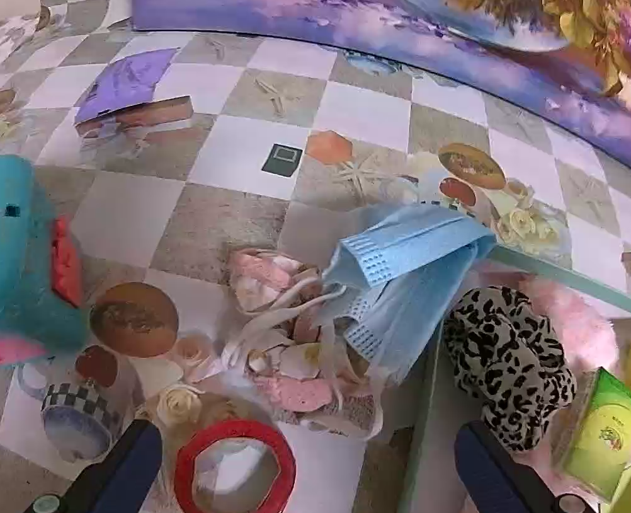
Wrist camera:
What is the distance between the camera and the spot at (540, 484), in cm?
6.9 centimeters
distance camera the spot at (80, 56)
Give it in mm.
294 millimeters
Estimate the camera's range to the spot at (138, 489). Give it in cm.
8.1 centimeters
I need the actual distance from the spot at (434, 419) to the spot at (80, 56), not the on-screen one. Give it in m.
0.423 meters
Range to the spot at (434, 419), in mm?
174 millimeters
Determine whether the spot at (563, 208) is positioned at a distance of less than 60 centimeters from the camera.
yes
